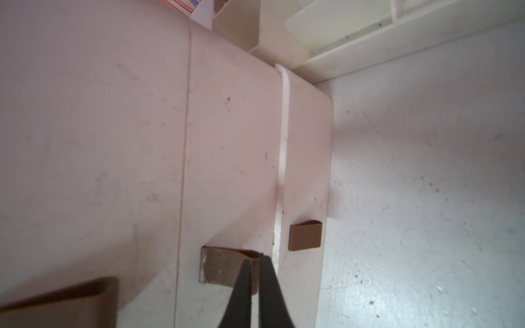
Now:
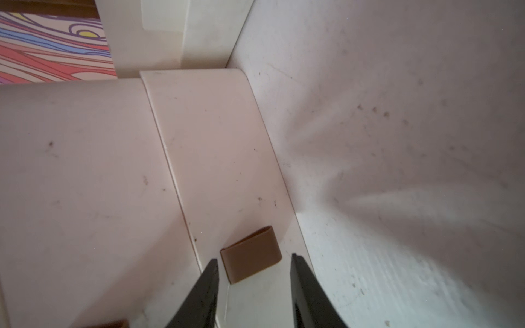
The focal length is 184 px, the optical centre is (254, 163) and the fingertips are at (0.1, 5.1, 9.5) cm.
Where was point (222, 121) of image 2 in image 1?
[314, 133]
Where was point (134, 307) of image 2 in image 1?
[238, 245]
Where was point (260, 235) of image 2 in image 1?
[315, 225]
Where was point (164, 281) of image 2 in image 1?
[256, 233]
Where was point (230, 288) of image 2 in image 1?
[287, 253]
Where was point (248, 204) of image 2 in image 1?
[309, 200]
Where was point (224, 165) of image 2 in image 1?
[307, 166]
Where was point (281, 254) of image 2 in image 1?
[320, 243]
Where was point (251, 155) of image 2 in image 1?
[320, 166]
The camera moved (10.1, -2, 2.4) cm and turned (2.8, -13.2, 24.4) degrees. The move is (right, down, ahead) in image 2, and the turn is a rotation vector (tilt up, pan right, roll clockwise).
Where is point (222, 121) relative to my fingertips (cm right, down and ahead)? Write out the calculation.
Match in image 1: (314, 133)
Lens distortion: small
Without the rotation = (314, 133) rotated by (-2.8, 13.2, -24.4) degrees = (345, 106)
Disparity in x = 345 - 222 = 123 px
Pixels from centre = 345 - 254 = 91 px
Depth = (focal length · move right - pixels from centre · move ahead) / disparity = (184 · 10.1 - 91 · 2.4) / 123 = (1858.4 - 218.4) / 123 = 1640 / 123 = 13.3 cm
Right of the camera = (x - centre x) · depth / focal length = (222 - 254) · 13.3 / 184 = -2.3 cm
Down from the camera = (y - centre y) · depth / focal length = (121 - 163) · 13.3 / 184 = -3.0 cm
Offset = (right, down, depth) - fingertips = (-2.3, -3.0, 13.3) - (0.1, 5.1, 9.5) = (-2.4, -8.1, 3.8) cm
Between the fingers? no
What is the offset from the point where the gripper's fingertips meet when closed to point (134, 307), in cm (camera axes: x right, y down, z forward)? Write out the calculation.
Match in image 1: (238, 245)
Lens distortion: small
Without the rotation = (238, 245) rotated by (-2.8, 13.2, -24.4) degrees = (319, 248)
Disparity in x = 319 - 134 = 185 px
Pixels from centre = 319 - 254 = 65 px
Depth = (focal length · move right - pixels from centre · move ahead) / disparity = (184 · 10.1 - 65 · 2.4) / 185 = (1858.4 - 156) / 185 = 1702.4 / 185 = 9.2 cm
Right of the camera ≈ -6.0 cm
Down from the camera ≈ 6.7 cm
Offset = (right, down, depth) - fingertips = (-6.0, 6.7, 9.2) - (0.1, 5.1, 9.5) = (-6.1, 1.6, -0.3) cm
Between the fingers? no
